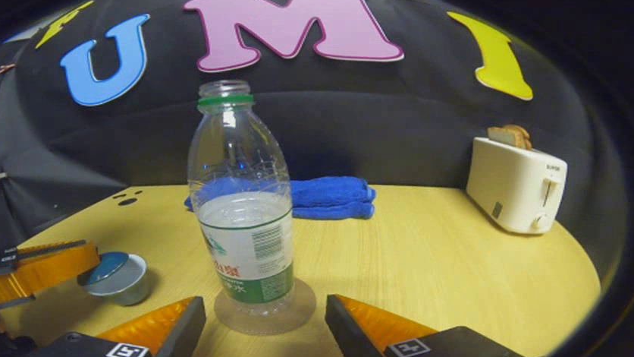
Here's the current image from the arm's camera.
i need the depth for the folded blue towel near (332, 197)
40.1 centimetres.
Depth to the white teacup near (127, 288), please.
13.3 centimetres.
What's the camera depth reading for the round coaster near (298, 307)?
17.8 centimetres.
